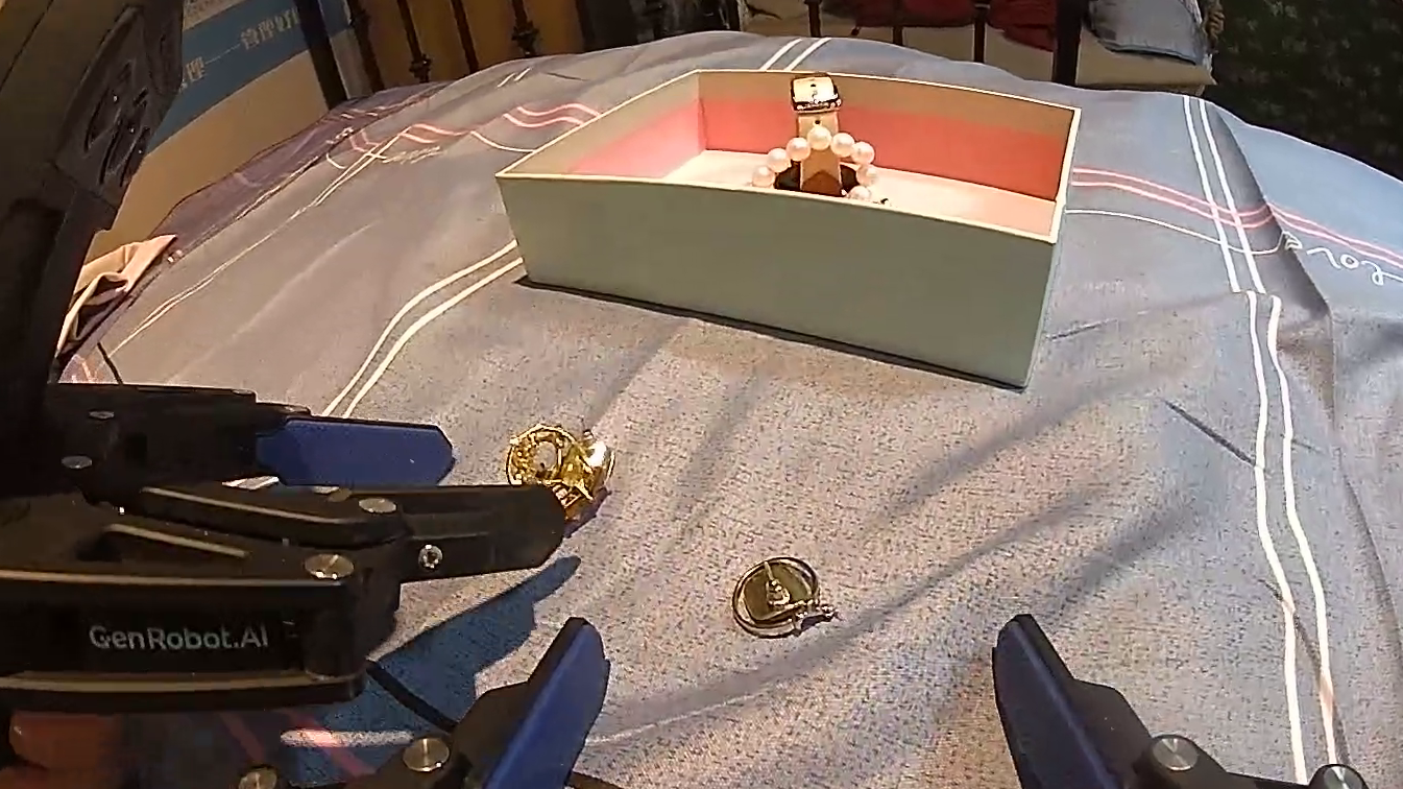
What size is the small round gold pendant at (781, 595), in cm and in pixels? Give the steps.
Actual span ~ 2.0 cm
Opposite edges: (732, 616), (819, 581)
Apparent span = sqrt((819 - 732)**2 + (616 - 581)**2) = 94 px
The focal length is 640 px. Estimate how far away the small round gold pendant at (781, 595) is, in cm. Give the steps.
Depth = focal length * actual span / apparent span = 640 * 2.0 / 94 = 13.6 cm
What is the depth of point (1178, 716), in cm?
10.3
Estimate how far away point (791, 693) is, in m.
0.117
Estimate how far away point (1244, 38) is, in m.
1.426
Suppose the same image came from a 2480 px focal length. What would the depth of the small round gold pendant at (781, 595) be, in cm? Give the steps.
Depth = focal length * actual span / apparent span = 2480 * 2.0 / 94 = 52.8 cm
